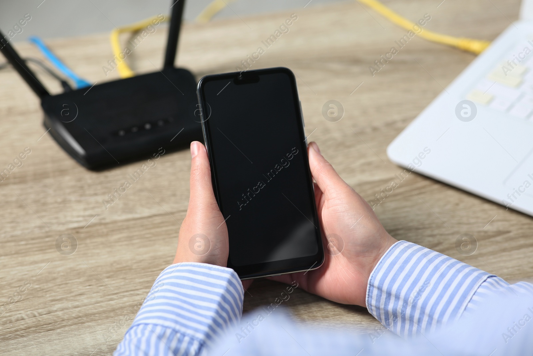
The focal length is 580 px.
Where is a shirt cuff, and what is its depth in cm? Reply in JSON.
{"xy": [419, 289], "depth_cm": 40.6}
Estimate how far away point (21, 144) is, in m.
0.525
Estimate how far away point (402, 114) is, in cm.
54.5
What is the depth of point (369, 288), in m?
0.416
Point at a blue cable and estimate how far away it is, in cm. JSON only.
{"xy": [58, 63], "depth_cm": 59.2}
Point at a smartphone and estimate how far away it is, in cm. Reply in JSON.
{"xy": [262, 171], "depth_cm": 44.8}
